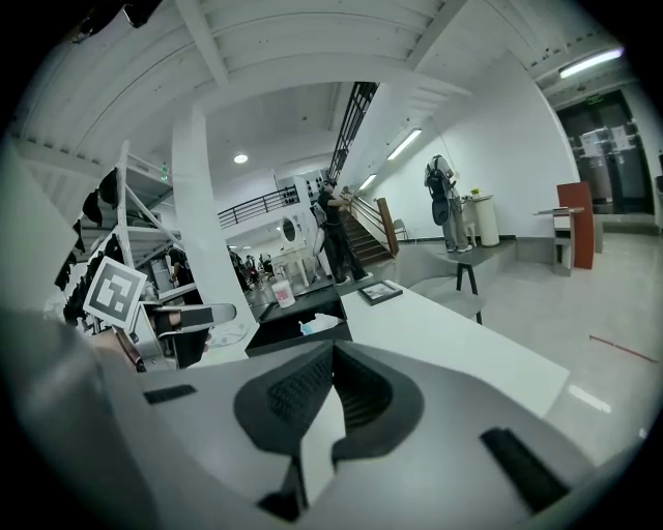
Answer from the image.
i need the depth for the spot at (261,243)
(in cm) 683.8 centimetres
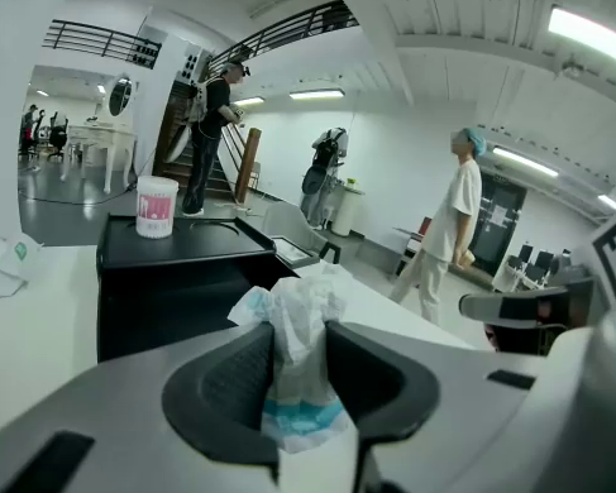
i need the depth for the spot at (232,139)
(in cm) 321.4 centimetres
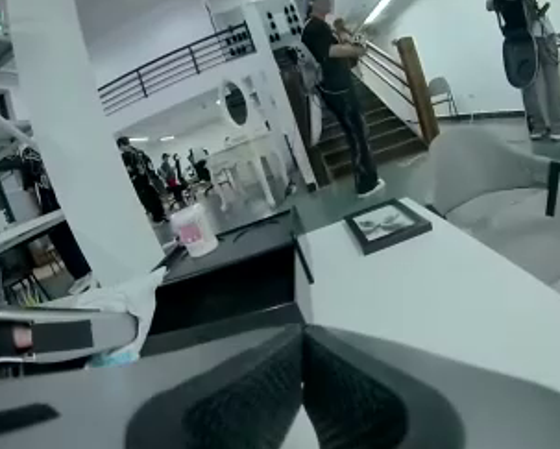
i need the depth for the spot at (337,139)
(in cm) 319.6 centimetres
